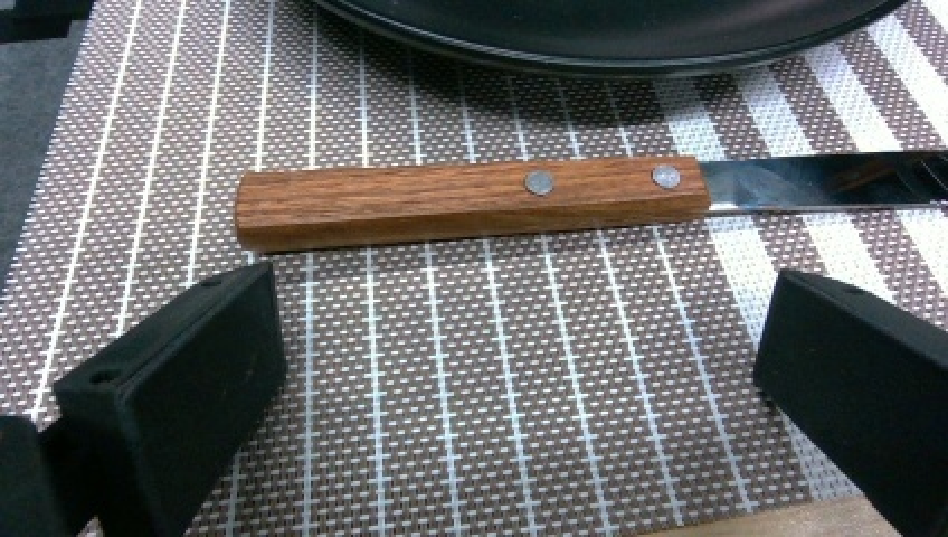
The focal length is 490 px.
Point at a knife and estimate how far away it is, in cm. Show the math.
Pixel: (334, 206)
Opposite edges: (590, 159), (592, 226)
Size in the image = sqrt((592 - 590)^2 + (226 - 159)^2) = 67 px
Real size: about 1.4 cm
Depth = focal length * real size / size in the image = 490 * 1.4 / 67 = 10.2 cm
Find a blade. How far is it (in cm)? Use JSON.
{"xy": [866, 180], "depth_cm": 11.3}
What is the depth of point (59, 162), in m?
0.117
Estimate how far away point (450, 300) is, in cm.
10.3
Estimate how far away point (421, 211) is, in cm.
9.9
